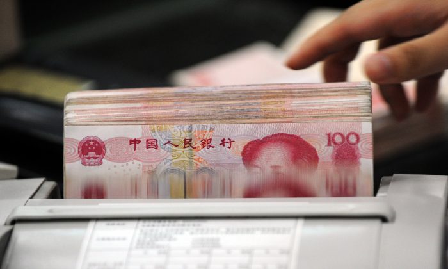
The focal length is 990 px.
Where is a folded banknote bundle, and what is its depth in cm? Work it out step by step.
Position in the image: (220, 141)
Endpoints: (64, 146), (371, 139)
Apparent size = √((371 - 64)² + (146 - 139)²) = 307 px
Actual size ≈ 15.5 cm
Depth = focal length · actual size / apparent size = 990 · 15.5 / 307 = 50.0 cm
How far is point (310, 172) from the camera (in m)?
0.497
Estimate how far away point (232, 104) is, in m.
0.498
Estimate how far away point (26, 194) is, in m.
0.513
